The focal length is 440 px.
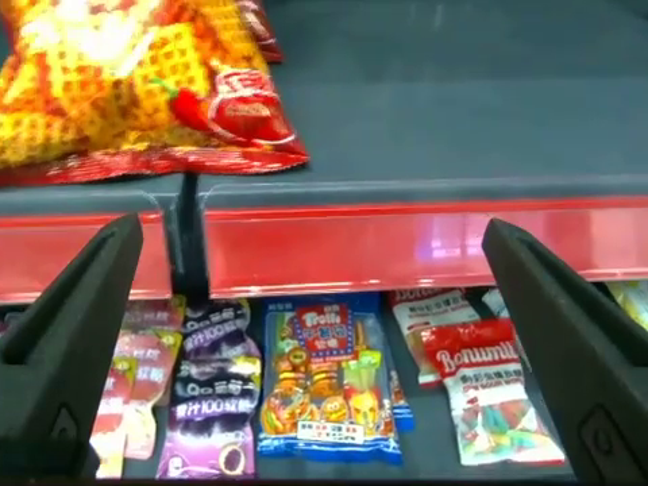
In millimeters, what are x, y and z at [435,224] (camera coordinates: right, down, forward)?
(46, -8, 193)

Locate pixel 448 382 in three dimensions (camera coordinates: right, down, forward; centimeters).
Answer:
(14.3, 16.3, 52.9)

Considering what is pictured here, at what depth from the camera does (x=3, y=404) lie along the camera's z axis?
6.2 centimetres

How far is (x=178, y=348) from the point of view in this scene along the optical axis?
1.709 feet

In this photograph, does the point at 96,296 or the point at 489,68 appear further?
the point at 489,68

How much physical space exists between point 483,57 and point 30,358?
318 millimetres

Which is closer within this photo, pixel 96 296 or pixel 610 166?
pixel 96 296

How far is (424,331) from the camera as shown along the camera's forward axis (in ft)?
1.875

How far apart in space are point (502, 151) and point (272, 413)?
36.6 cm

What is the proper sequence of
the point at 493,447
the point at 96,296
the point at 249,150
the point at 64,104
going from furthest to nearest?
the point at 493,447 → the point at 249,150 → the point at 64,104 → the point at 96,296

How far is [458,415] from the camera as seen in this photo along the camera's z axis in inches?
20.10

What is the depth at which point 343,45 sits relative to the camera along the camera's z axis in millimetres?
312

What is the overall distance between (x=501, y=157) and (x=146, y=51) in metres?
0.165

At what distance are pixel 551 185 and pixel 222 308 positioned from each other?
1.503 ft

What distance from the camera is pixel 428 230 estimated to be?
0.194m

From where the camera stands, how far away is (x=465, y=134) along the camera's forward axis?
235 mm

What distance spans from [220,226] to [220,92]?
55mm

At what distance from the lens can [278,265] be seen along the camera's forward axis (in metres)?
0.189

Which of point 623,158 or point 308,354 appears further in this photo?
point 308,354

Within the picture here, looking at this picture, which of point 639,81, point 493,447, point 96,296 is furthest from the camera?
point 493,447

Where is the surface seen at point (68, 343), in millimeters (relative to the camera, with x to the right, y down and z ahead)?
(-46, 18, 75)

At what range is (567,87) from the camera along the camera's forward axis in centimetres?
28.2
